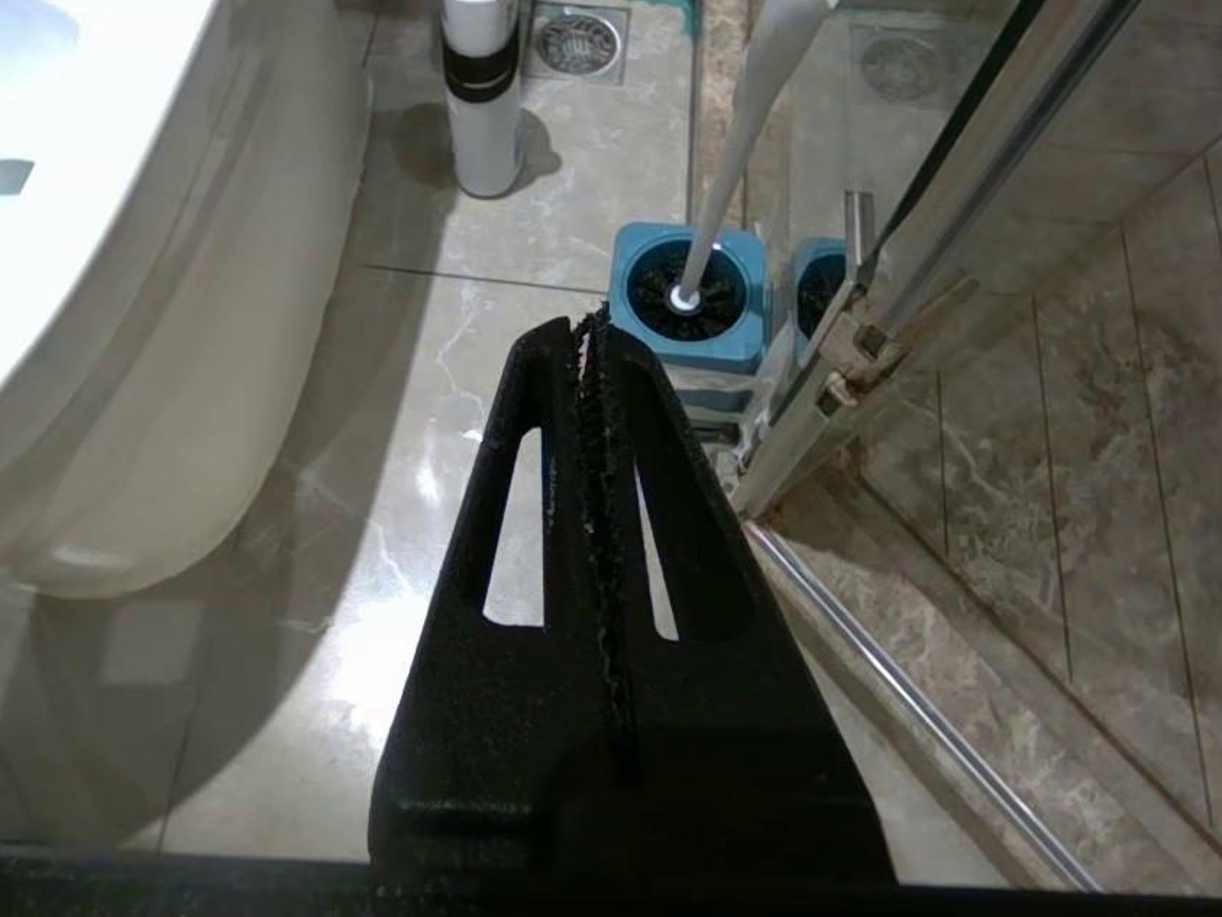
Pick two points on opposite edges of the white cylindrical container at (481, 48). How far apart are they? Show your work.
Actual size: about 5.8 cm
Edge pixels: (443, 50), (518, 47)
Size in the image = sqrt((518 - 443)^2 + (50 - 47)^2) = 75 px
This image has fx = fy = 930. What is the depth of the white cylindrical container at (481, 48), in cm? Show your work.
Distance = focal length * actual size / size in the image = 930 * 5.8 / 75 = 71.9 cm
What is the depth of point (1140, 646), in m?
0.63
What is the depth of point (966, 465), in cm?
69.0
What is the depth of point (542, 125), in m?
0.89
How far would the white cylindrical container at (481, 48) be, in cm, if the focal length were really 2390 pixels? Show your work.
Distance = focal length * actual size / size in the image = 2390 * 5.8 / 75 = 184.8 cm
